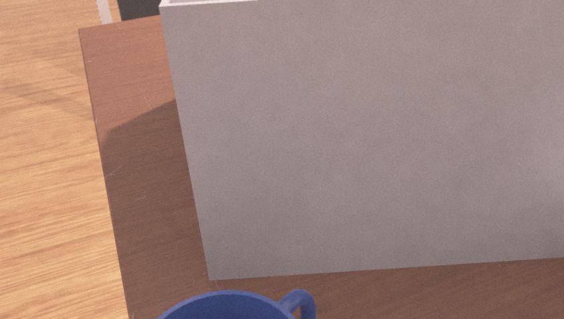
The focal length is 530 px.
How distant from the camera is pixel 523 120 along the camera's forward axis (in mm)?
350

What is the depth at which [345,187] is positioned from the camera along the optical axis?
375 mm

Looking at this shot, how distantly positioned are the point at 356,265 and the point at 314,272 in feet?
0.11

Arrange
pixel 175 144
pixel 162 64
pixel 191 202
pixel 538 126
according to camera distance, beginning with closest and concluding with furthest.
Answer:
pixel 538 126 < pixel 191 202 < pixel 175 144 < pixel 162 64

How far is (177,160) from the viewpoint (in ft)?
1.87

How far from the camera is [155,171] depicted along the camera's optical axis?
1.817 ft

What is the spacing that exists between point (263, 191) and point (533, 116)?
18.8 cm

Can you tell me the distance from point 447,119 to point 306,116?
3.66 inches

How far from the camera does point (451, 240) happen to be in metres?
0.41

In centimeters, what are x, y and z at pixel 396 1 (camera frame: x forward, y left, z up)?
(30.3, -6.6, 9.0)

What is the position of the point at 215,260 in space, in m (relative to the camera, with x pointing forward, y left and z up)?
(0.410, 0.051, -0.078)

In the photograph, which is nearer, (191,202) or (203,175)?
(203,175)

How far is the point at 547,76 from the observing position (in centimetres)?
33.2

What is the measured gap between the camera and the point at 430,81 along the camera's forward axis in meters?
0.33

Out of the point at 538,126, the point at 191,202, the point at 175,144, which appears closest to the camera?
the point at 538,126

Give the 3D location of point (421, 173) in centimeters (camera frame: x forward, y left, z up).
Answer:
(37.0, -9.7, -1.0)

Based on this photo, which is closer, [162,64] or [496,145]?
[496,145]

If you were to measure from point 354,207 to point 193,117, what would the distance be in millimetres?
134

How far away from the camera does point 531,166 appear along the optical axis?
0.37m

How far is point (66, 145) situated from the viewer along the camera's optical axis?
2.27 m

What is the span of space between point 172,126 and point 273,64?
1.099ft

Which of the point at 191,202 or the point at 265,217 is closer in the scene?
the point at 265,217

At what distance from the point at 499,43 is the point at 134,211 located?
34.7 cm
